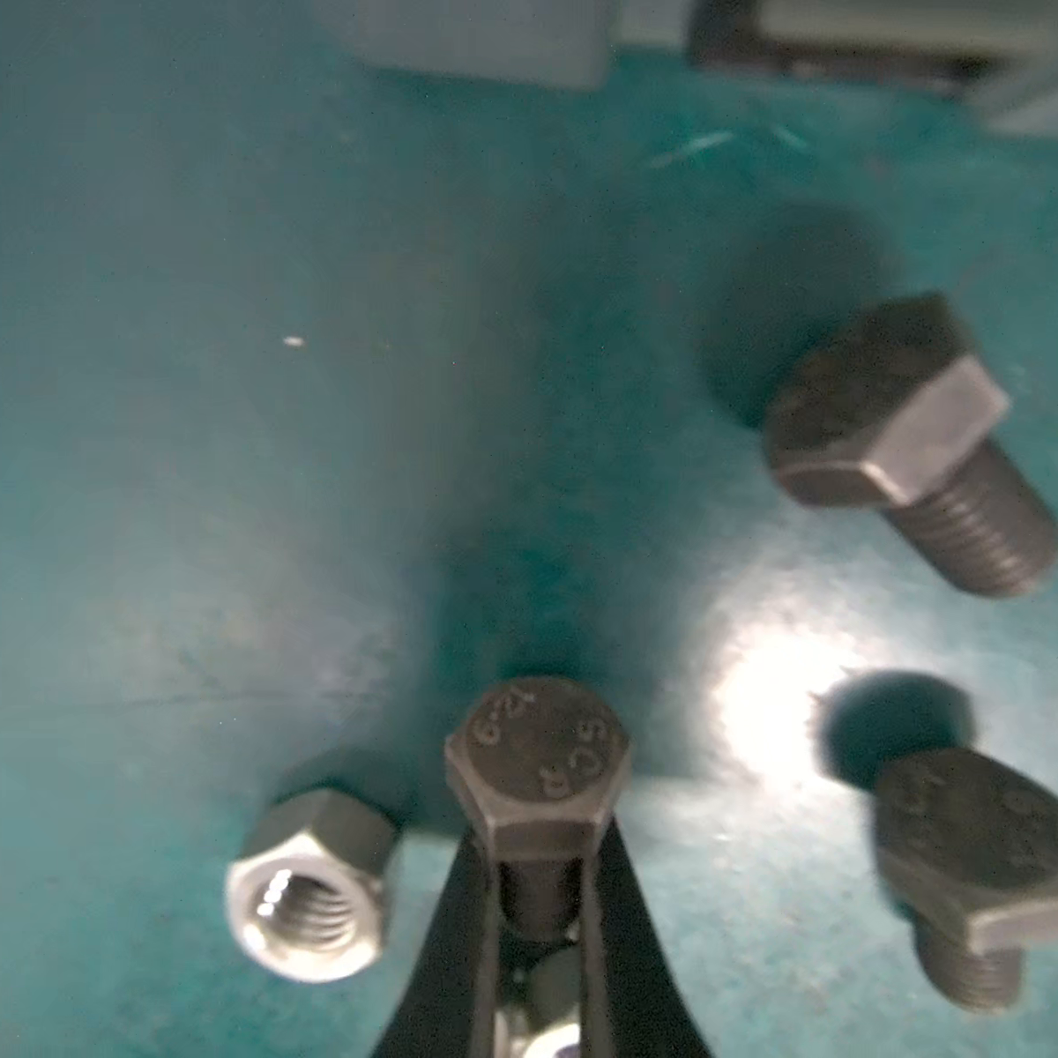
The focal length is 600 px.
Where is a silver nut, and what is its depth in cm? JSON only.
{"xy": [305, 879], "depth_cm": 9.7}
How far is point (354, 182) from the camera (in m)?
0.073
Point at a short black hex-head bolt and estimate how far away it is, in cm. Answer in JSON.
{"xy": [975, 843], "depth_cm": 7.6}
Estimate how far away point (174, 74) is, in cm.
7.1
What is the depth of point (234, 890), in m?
0.090
